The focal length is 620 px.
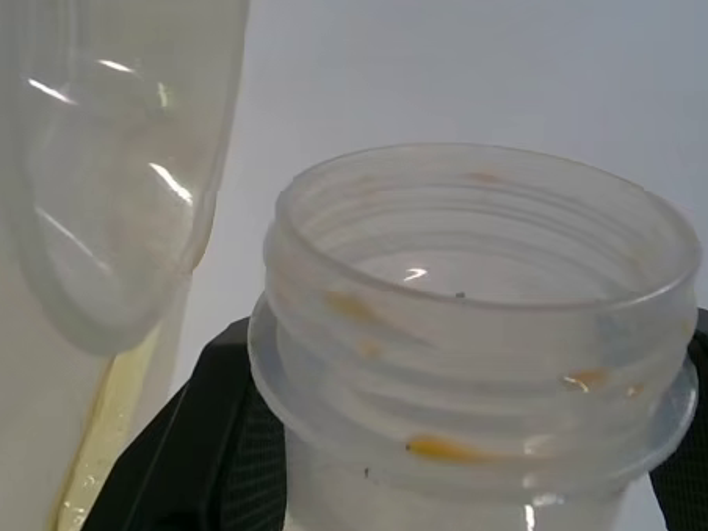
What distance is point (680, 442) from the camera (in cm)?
7.4

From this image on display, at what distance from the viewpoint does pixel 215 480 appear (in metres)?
0.061

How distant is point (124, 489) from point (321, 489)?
0.075ft

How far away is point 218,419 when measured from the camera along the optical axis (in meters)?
0.066

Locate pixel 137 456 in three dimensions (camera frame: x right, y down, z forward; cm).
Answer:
(-2.3, 2.0, 6.5)

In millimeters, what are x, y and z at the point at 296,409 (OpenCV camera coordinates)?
(-6, 16, 69)

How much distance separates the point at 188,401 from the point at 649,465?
5.3 cm

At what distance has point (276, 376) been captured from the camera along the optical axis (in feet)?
0.234

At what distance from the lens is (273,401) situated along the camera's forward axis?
70mm

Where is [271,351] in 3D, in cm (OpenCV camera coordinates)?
(-1.0, 1.0, 7.3)

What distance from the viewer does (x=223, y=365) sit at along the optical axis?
73 millimetres

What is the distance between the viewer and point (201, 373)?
0.073 m

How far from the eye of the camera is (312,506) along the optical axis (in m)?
0.078

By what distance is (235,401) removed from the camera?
6.8cm
